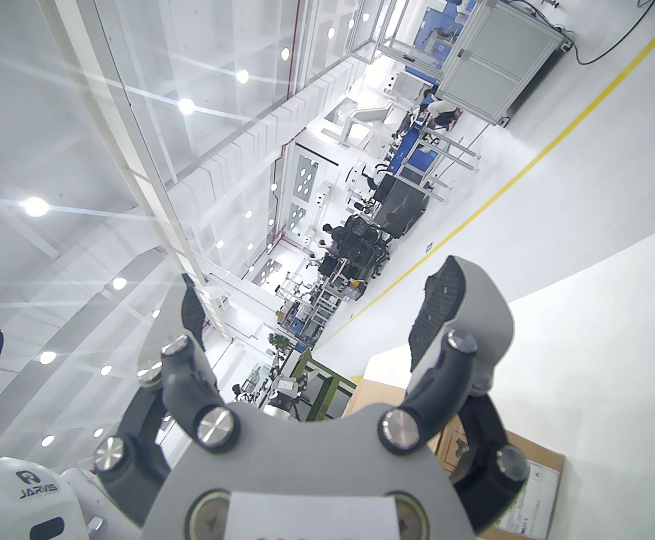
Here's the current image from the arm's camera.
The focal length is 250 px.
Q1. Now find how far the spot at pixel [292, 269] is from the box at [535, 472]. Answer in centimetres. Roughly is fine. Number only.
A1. 557

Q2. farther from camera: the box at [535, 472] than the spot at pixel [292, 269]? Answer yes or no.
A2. no

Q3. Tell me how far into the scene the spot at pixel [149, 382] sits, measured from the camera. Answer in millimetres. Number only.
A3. 74

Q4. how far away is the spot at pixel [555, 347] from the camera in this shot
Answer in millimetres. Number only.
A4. 319

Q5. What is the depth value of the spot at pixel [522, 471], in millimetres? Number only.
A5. 55

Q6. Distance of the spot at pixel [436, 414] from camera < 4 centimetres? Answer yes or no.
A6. no

